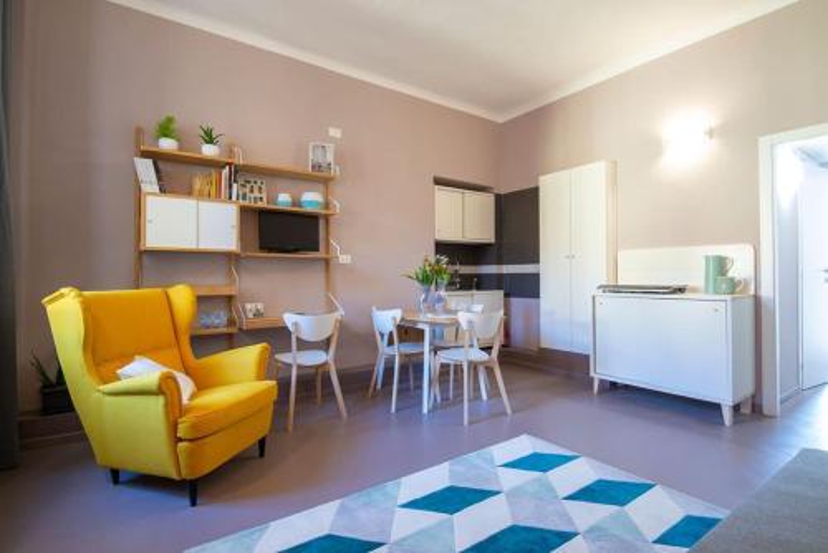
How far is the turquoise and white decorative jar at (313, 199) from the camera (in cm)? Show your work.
Edges: (299, 200), (323, 200)
Physical span ≈ 22.2 cm
Apparent span = 323 - 299 = 24 px
Focal length ≈ 420 px
Depth = focal length · physical span / apparent span = 420 · 22.2 / 24 = 388.5 cm
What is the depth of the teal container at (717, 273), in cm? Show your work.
Edges: (719, 254), (719, 293)
Physical span ≈ 30.5 cm
Apparent span = 293 - 254 = 39 px
Depth = focal length · physical span / apparent span = 420 · 30.5 / 39 = 328.5 cm
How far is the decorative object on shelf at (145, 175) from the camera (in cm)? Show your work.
Edges: (143, 157), (151, 193)
Physical span ≈ 26.8 cm
Apparent span = √((151 - 143)² + (193 - 157)²) = 37 px
Depth = focal length · physical span / apparent span = 420 · 26.8 / 37 = 304.2 cm
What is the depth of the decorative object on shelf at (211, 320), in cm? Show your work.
Edges: (198, 320), (228, 318)
Physical span ≈ 24.6 cm
Apparent span = √((228 - 198)² + (320 - 318)²) = 30 px
Depth = focal length · physical span / apparent span = 420 · 24.6 / 30 = 344.4 cm
